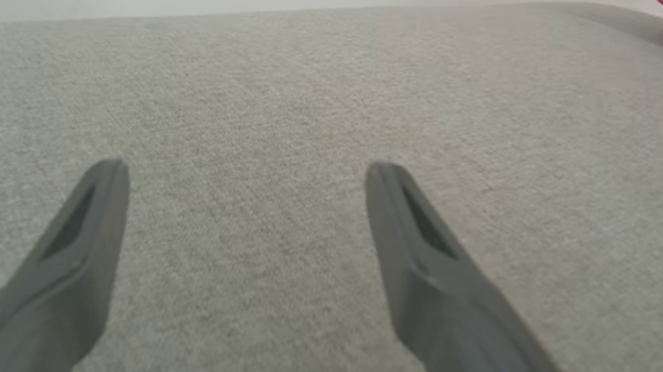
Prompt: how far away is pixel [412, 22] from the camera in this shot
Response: 369 millimeters.

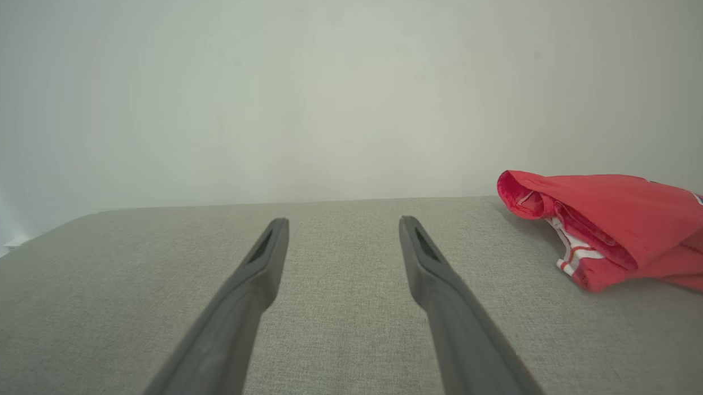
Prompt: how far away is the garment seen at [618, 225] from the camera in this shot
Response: 233 millimeters.

